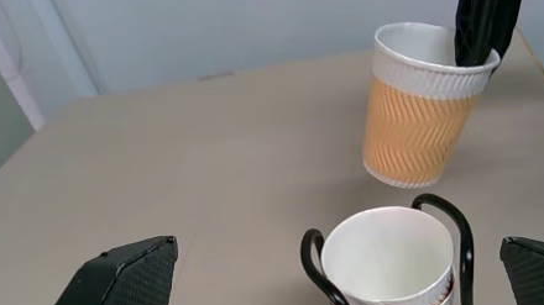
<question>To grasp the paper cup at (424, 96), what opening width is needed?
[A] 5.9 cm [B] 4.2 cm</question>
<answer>[A] 5.9 cm</answer>
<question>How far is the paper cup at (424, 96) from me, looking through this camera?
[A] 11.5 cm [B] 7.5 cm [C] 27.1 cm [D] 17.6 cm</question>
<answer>[C] 27.1 cm</answer>
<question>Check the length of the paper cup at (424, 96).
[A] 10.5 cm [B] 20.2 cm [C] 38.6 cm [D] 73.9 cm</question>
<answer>[A] 10.5 cm</answer>
